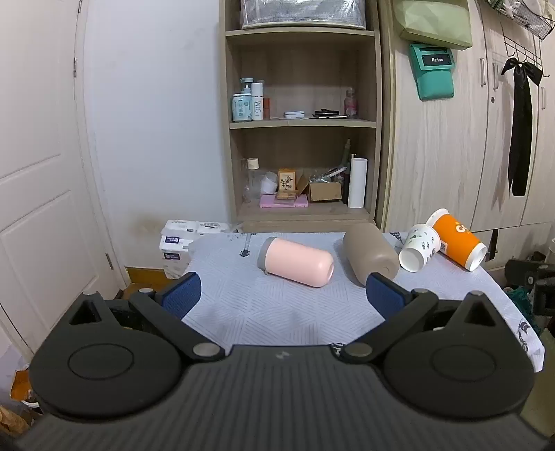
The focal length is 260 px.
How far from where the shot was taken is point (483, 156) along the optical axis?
26.47 inches

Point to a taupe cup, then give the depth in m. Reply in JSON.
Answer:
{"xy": [371, 256], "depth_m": 0.366}

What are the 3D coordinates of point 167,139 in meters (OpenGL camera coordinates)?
(-0.530, 0.341, -1.088)

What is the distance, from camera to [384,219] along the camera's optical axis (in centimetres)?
79.0

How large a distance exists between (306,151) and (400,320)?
1.013 metres

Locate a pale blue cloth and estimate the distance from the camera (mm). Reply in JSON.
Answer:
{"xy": [277, 312], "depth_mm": 348}

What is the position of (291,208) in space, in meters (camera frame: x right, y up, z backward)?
(0.036, 0.015, -0.908)

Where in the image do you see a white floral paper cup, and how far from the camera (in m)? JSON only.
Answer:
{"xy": [420, 246], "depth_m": 0.402}

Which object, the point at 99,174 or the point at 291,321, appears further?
the point at 99,174

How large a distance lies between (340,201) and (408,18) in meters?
0.679

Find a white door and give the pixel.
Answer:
(37, 156)

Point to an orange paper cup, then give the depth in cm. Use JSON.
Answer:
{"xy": [457, 240], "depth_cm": 41.3}

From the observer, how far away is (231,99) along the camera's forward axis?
2.414ft

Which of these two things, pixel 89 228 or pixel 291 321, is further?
pixel 89 228

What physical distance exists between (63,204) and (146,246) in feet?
1.804

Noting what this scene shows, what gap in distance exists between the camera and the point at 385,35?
585 mm

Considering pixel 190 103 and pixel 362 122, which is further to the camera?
pixel 190 103

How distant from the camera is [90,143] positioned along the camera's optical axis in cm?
103.4

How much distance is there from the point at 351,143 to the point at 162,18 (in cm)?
104.0

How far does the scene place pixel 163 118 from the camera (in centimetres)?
104.7

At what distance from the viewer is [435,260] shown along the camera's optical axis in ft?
1.451

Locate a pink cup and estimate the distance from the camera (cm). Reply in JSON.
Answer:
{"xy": [295, 261], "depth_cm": 39.2}

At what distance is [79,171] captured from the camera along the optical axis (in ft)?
3.208
